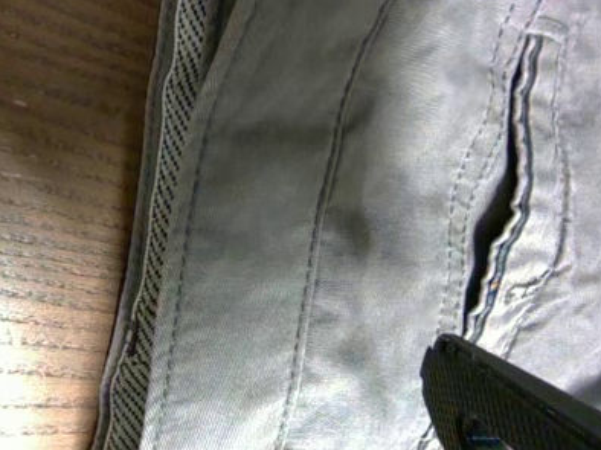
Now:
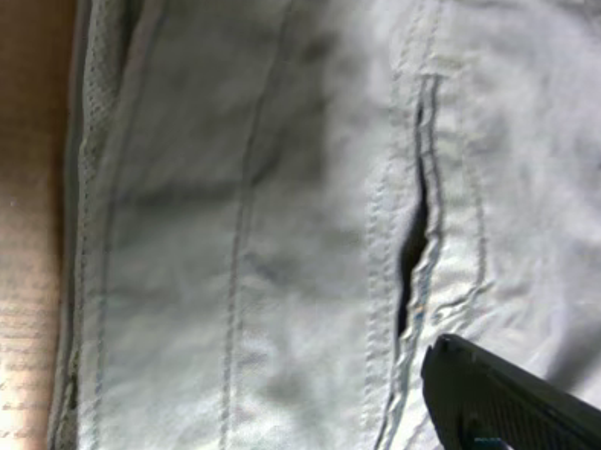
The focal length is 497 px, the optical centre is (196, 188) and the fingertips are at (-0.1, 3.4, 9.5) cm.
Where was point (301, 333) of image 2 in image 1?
[375, 297]
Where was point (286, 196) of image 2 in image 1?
[375, 150]
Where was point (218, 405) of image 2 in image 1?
[288, 363]
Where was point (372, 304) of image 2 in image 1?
[447, 275]
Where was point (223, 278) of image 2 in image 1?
[306, 230]
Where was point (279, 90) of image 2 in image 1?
[385, 31]
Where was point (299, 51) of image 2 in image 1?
out of view
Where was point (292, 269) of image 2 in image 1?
[373, 229]
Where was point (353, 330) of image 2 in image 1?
[425, 300]
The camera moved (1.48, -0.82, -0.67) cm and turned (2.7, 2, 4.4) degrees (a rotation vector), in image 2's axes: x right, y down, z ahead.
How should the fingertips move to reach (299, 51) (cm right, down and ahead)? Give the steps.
In image 1: out of view, so can't triangulate
Estimated depth ~ 13.8 cm
Right of the camera = (x - centre x) * depth / focal length = (299 - 196) * 13.8 / 497 = 2.9 cm
Down from the camera = (y - centre y) * depth / focal length = (51 - 188) * 13.8 / 497 = -3.8 cm
From the fingertips = (right, down, depth) - fingertips = (2.9, -3.8, 13.8) - (-0.1, 3.4, 9.5) = (3.0, -7.2, 4.3) cm
Is that point where the fingertips would close? no
